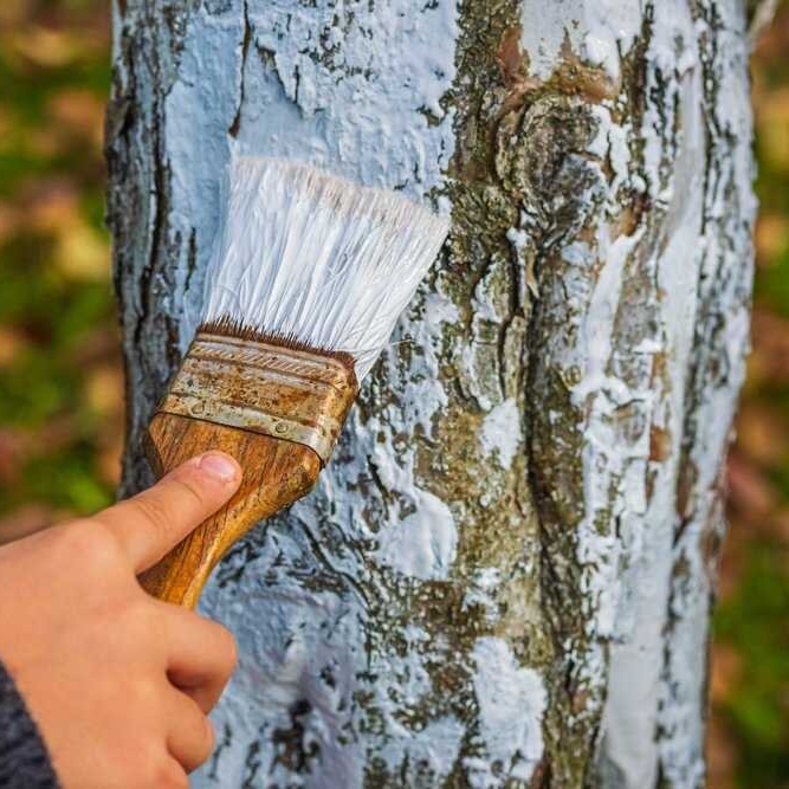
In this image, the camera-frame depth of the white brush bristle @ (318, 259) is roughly 60 cm.
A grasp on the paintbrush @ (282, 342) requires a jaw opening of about 6 cm.
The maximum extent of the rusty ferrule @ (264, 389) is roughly 6 cm.
